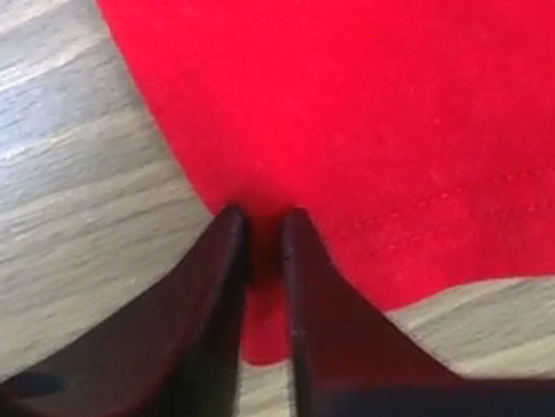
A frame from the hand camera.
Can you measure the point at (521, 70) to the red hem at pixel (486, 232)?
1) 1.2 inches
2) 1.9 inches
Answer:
1
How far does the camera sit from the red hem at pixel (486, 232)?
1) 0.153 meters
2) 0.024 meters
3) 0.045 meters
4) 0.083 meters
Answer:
1
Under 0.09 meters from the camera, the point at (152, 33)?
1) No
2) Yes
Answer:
1
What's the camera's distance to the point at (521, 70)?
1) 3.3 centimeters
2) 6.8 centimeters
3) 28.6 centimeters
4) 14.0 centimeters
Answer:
4
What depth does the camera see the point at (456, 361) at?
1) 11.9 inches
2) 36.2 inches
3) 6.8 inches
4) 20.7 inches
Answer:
3
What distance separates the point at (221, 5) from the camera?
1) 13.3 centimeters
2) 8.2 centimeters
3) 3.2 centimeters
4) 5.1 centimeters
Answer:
1
